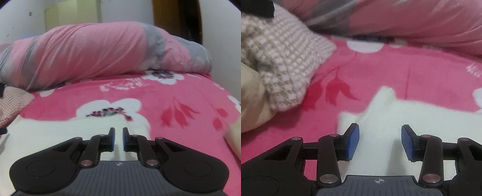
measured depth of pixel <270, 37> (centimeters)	20
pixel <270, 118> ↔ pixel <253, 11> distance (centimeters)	17
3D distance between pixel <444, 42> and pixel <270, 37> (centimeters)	48
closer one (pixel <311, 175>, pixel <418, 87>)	pixel <311, 175>
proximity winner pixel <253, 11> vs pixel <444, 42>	pixel <253, 11>
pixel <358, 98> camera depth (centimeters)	28
